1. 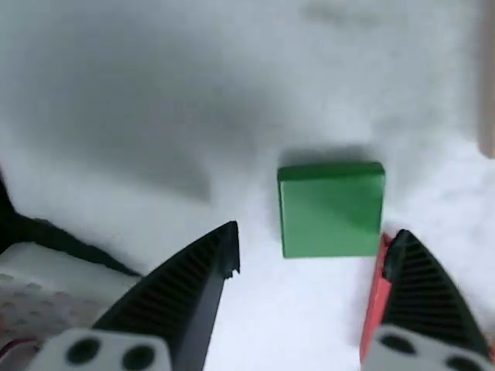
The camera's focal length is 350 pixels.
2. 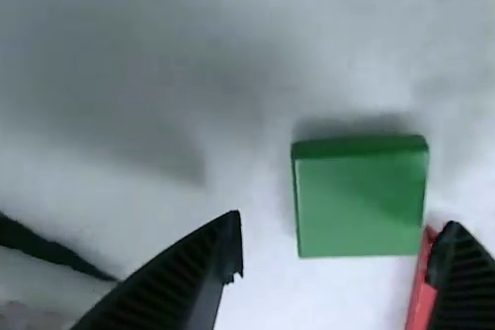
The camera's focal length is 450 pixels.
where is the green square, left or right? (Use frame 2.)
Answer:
right
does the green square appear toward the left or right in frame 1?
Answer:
right
